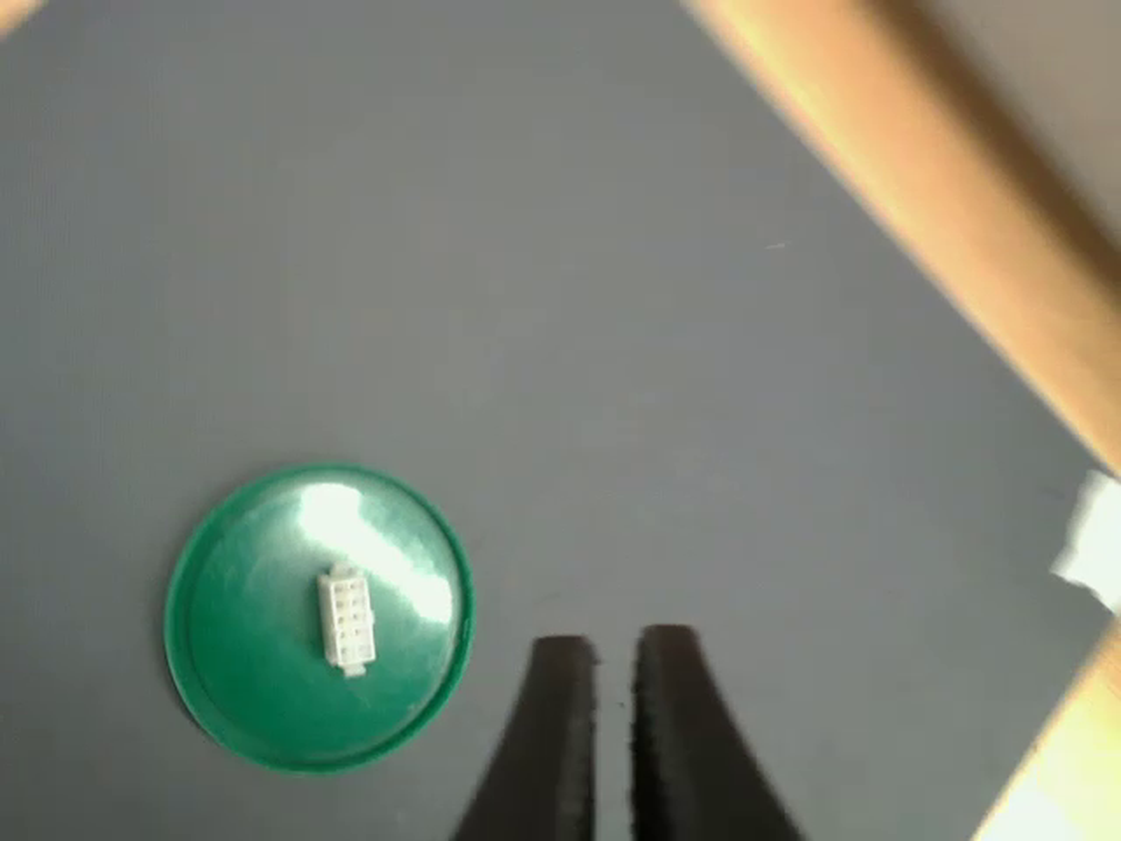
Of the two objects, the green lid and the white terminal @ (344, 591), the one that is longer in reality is the green lid.
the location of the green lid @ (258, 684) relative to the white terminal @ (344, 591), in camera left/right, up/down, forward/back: 23 millimeters left, 26 millimeters down and 2 millimeters back
